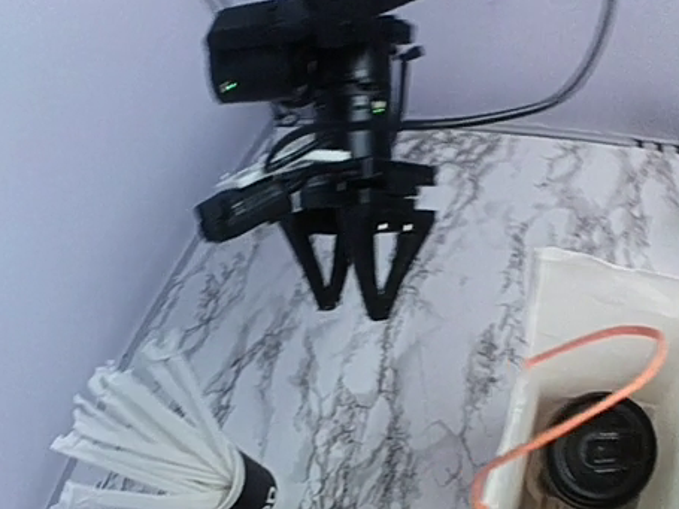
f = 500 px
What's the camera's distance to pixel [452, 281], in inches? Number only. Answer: 23.0
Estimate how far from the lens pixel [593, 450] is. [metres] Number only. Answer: 0.304
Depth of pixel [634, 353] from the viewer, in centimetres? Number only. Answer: 28.1
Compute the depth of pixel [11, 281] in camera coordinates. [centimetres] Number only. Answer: 56.9
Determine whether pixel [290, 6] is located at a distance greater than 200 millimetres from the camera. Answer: Yes.
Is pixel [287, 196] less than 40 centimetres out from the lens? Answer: Yes.
